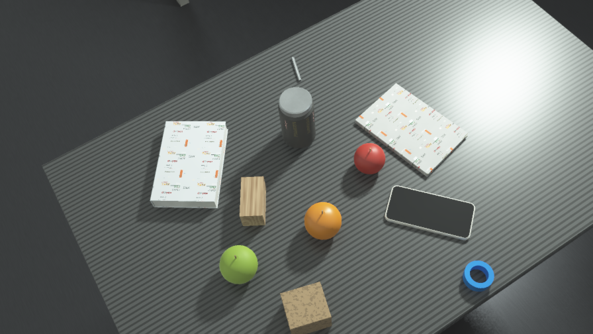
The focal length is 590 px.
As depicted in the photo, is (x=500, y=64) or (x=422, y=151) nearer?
(x=422, y=151)

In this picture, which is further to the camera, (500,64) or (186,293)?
(500,64)

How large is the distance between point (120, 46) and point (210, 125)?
4.377ft

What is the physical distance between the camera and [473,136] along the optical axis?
1.175 meters

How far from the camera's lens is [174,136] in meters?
1.188

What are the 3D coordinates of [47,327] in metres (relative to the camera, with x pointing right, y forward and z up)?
(-0.758, 1.789, -0.488)

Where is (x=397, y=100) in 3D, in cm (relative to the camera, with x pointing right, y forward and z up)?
(21.0, 122.1, 13.9)

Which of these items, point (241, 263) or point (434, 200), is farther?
point (434, 200)

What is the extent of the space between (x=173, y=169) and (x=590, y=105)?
33.54 inches

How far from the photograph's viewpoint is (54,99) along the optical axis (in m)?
2.237

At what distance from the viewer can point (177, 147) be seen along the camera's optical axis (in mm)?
1175

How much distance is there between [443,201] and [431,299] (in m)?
0.189

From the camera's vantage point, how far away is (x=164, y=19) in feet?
7.906

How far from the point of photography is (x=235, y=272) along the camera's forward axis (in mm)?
1006

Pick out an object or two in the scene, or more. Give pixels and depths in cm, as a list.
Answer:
- book (190,165): 115.2 cm
- block (253,201): 108.7 cm
- phone (430,212): 109.0 cm

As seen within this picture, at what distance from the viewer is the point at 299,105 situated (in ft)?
3.582

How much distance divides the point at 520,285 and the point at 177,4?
67.15 inches

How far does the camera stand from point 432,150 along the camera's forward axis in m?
1.155
